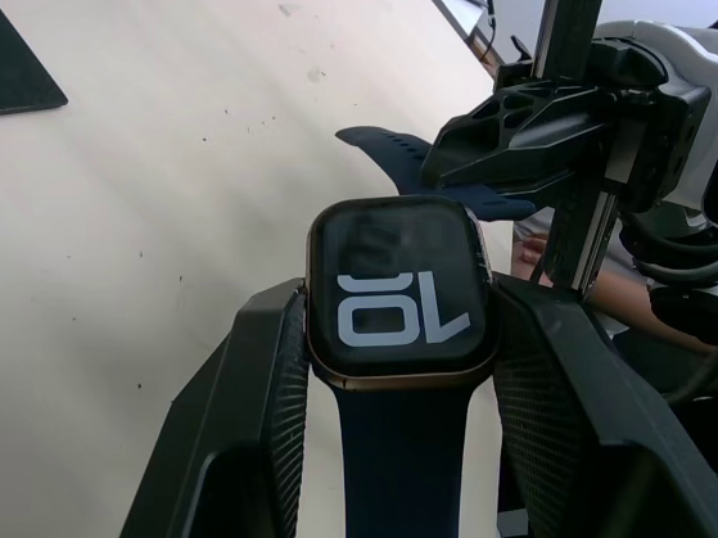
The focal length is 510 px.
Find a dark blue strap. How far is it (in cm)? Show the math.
Location: (403, 438)
Edges: (344, 473), (460, 473)
Span in pixels = 460 - 344 = 116 px
Actual span ≈ 2.1 cm
Depth = focal length · actual span / span in pixels = 510 · 2.1 / 116 = 9.2 cm
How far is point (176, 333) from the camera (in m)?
0.159
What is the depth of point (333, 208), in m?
0.104
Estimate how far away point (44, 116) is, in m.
0.166
